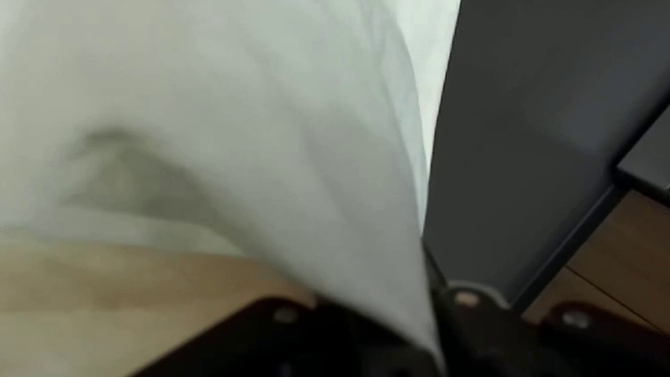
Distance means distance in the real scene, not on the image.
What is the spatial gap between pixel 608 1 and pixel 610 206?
28.11 inches

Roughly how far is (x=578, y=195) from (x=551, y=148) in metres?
0.281

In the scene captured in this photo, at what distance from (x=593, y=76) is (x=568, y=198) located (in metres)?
0.412

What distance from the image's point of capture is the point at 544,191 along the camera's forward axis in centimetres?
206.2

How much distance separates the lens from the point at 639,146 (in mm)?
2211

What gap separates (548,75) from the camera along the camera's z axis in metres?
1.827

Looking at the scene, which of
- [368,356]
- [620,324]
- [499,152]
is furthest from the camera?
[499,152]

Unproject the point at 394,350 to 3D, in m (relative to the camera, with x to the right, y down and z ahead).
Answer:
(0.009, 0.026, 0.104)

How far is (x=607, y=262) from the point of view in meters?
2.159

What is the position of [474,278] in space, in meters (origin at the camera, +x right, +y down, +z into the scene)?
(0.427, 0.281, 2.068)

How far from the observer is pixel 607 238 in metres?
2.193

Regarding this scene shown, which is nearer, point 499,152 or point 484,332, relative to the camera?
point 484,332

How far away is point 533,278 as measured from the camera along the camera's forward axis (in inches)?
89.02

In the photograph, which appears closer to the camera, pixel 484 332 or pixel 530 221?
pixel 484 332

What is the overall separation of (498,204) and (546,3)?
579mm

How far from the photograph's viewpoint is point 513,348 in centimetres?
10.7

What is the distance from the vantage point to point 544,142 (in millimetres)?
1950
